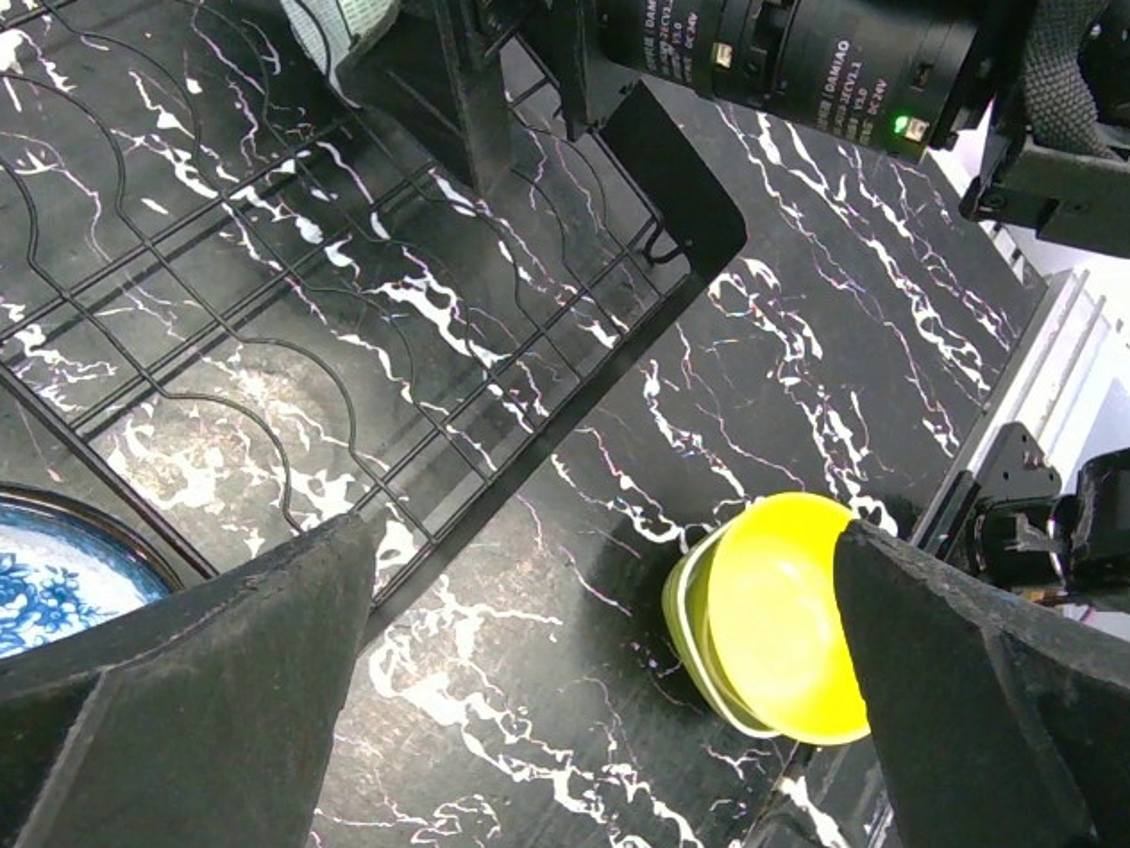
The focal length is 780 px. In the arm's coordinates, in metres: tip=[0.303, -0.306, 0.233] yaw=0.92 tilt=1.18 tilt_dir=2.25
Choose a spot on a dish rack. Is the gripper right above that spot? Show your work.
Dish rack: pixel (308, 339)
Spot straight below the gripper: (353, 578)
Offset right in the image ≈ -0.028 m
Offset up in the image ≈ 0.102 m
Image right, in the arm's axes = (cos(yaw), sin(yaw)) = (cos(0.92), sin(0.92)) = (0.606, 0.796)
Image up, in the arm's axes = (-sin(yaw), cos(yaw)) = (-0.796, 0.606)
Move = offset right × image right + offset up × image up = -0.028 × (0.606, 0.796) + 0.102 × (-0.796, 0.606) = (-0.098, 0.040) m
Goal = tip + move = (0.303, -0.306) + (-0.098, 0.040) = (0.205, -0.266) m
Distance to move = √((-0.098)² + 0.040²) = 0.106 m
Lined up (within 0.02 m)? 0.106 ≥ 0.02, so no
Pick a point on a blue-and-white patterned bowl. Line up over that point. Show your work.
Blue-and-white patterned bowl: pixel (9, 568)
Spot straight below the gripper: (353, 578)
Offset right in the image ≈ -0.110 m
Offset up in the image ≈ -0.004 m
Image right, in the arm's axes = (cos(yaw), sin(yaw)) = (cos(0.92), sin(0.92)) = (0.606, 0.796)
Image up, in the arm's axes = (-sin(yaw), cos(yaw)) = (-0.796, 0.606)
Move = offset right × image right + offset up × image up = -0.110 × (0.606, 0.796) + (-0.004) × (-0.796, 0.606) = (-0.063, -0.090) m
Goal = tip + move = (0.303, -0.306) + (-0.063, -0.090) = (0.240, -0.396) m
Distance to move = √((-0.063)² + (-0.090)²) = 0.110 m
Lined up before the move (within 0.02 m)? 0.110 ≥ 0.02, so no
